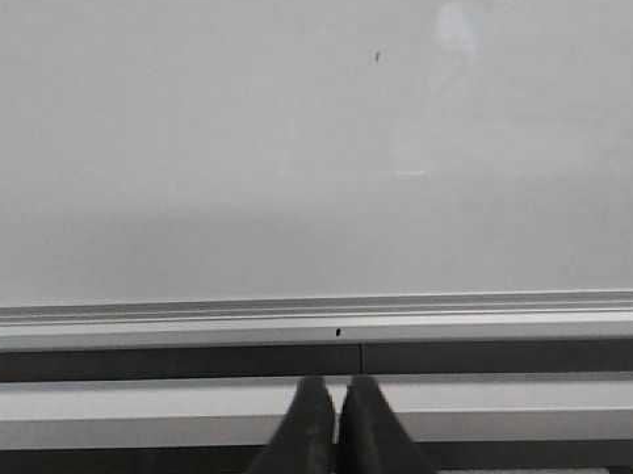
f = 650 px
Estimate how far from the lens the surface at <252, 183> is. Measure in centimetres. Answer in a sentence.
The estimated depth of the surface at <252, 183> from the camera is 21.1 cm.
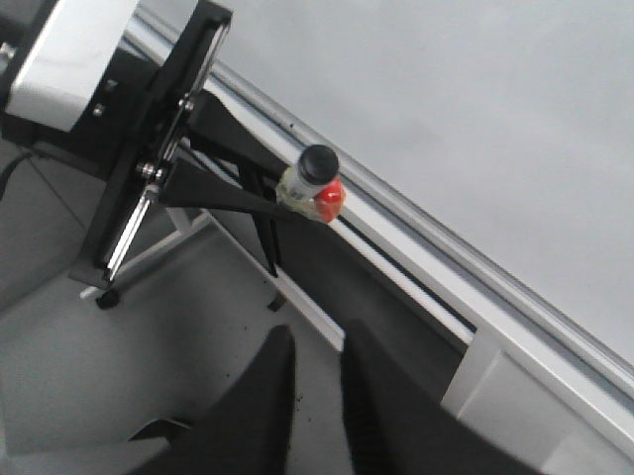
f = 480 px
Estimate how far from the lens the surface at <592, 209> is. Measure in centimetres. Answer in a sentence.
The estimated depth of the surface at <592, 209> from the camera is 20.2 cm.
